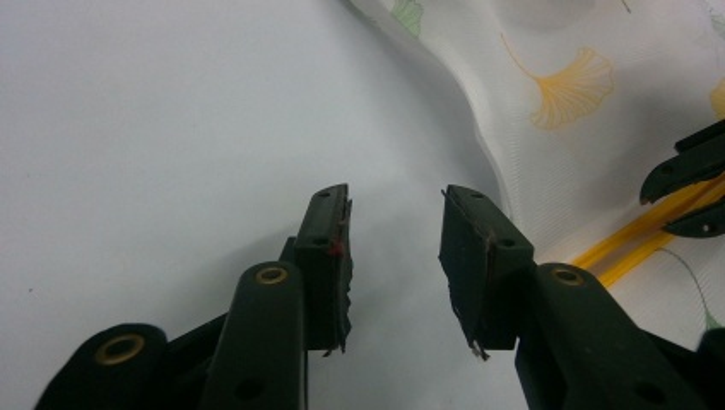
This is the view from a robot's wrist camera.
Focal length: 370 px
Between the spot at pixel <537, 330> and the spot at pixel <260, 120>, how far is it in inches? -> approx. 5.6 inches
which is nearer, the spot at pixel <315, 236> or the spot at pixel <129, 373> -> the spot at pixel <129, 373>
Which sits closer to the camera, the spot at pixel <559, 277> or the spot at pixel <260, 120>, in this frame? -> the spot at pixel <559, 277>
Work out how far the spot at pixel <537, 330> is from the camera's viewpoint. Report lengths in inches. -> approx. 2.6 inches
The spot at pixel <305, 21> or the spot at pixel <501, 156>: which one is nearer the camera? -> the spot at pixel <501, 156>
